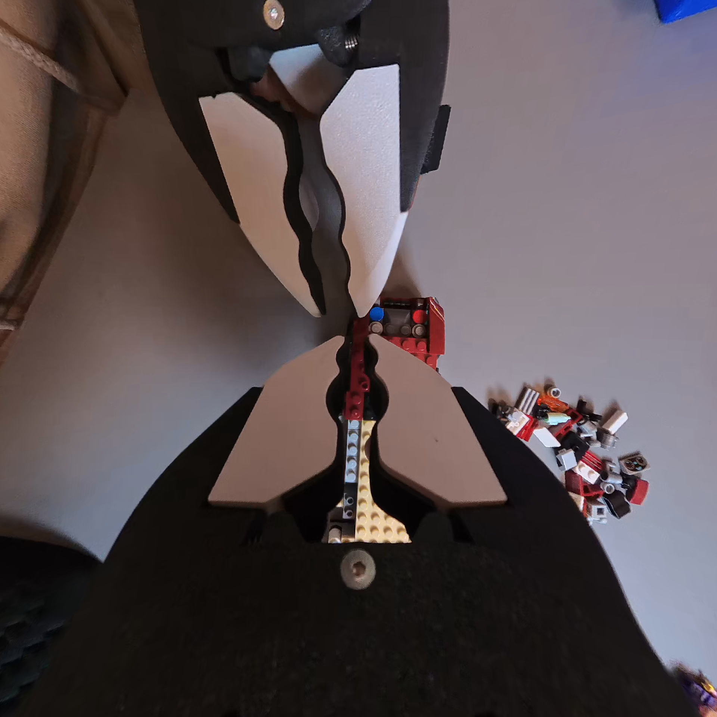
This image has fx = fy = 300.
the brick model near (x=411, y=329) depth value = 0.164 m
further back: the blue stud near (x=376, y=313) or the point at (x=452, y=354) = the point at (x=452, y=354)
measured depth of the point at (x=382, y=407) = 0.093 m
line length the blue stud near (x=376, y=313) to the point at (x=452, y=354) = 0.067 m
